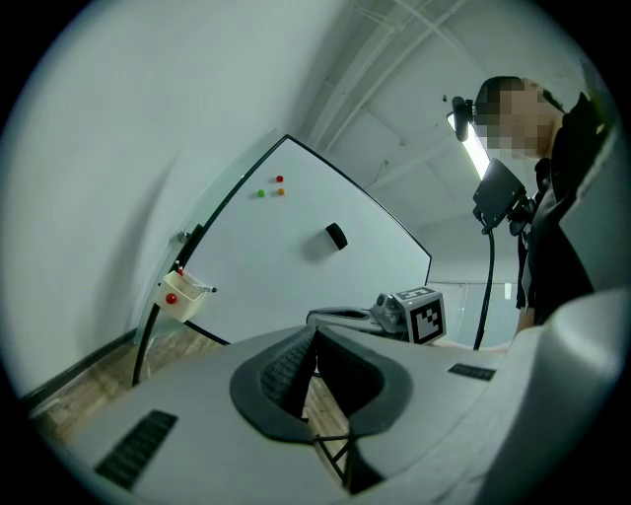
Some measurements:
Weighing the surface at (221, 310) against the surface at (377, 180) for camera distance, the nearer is the surface at (221, 310).
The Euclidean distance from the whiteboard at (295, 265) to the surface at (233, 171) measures 119.5 cm.
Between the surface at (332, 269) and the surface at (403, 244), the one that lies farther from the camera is the surface at (403, 244).
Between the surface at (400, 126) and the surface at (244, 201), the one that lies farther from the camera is the surface at (400, 126).
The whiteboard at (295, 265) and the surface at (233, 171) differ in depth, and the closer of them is the whiteboard at (295, 265).
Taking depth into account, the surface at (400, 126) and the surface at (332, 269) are 252.5 cm apart.
